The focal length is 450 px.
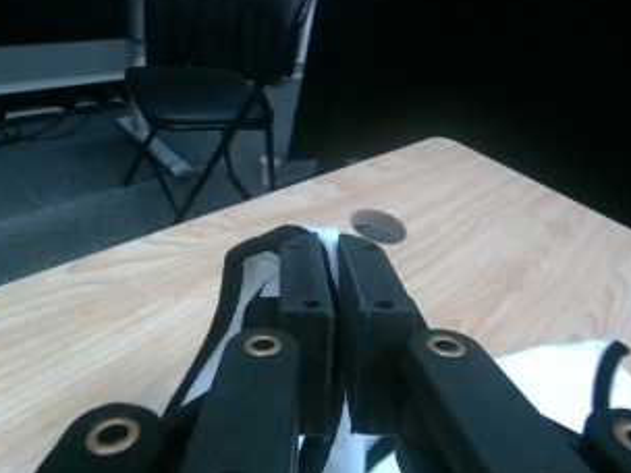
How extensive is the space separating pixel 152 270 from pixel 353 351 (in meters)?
0.25

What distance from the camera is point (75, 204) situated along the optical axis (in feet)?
4.62

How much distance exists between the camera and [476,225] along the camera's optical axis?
435 millimetres

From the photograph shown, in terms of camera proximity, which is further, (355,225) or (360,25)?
(360,25)

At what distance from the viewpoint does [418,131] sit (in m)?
1.11

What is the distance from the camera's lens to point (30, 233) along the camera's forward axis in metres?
1.27

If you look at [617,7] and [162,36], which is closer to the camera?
[617,7]

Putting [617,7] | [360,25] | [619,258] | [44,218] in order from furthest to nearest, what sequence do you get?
[44,218] > [360,25] > [617,7] > [619,258]

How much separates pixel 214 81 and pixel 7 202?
0.76 metres

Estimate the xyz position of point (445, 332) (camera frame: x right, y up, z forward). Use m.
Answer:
(0.021, -0.016, 0.075)

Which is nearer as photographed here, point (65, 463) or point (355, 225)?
point (65, 463)

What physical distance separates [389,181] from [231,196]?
1.20 meters

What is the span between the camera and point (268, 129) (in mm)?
1217

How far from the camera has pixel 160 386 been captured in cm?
23.2

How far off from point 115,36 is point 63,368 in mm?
1781

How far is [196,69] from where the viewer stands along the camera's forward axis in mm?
1359

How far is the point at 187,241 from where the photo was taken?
1.075ft

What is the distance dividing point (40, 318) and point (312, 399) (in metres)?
0.23

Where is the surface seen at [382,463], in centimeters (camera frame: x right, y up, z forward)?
(3.2, -11.0, 22.0)

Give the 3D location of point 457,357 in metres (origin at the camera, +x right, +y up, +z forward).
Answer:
(0.021, -0.018, 0.068)

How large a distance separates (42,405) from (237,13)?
6.793ft

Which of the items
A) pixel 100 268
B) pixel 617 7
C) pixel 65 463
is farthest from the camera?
pixel 617 7

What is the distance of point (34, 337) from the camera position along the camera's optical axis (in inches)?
9.31
